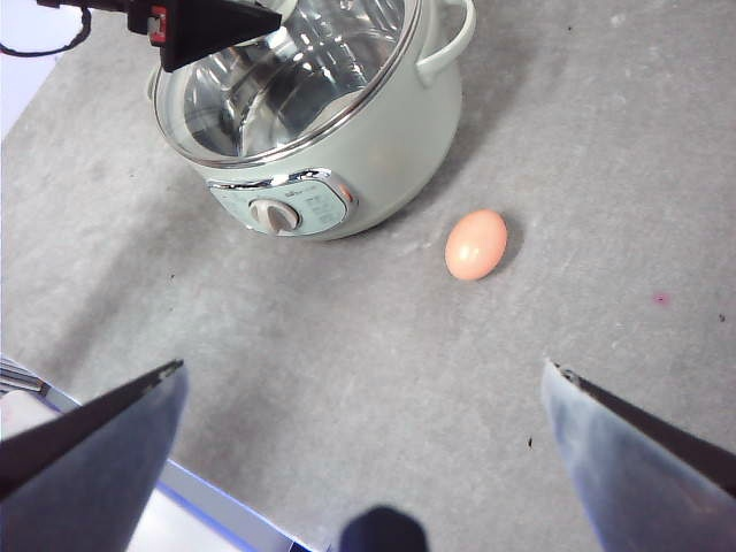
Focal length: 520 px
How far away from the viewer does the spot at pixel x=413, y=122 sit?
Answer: 38.9cm
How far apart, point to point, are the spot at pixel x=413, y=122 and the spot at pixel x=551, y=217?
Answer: 13.2cm
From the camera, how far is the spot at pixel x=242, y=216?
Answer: 43.7cm
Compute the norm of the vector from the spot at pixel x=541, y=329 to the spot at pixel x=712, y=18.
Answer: 29.9cm
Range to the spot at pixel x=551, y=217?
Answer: 41.1cm
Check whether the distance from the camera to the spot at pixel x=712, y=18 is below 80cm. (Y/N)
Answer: Y
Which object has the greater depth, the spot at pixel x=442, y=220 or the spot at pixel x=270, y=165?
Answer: the spot at pixel x=442, y=220
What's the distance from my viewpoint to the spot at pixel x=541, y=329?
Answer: 37.9cm
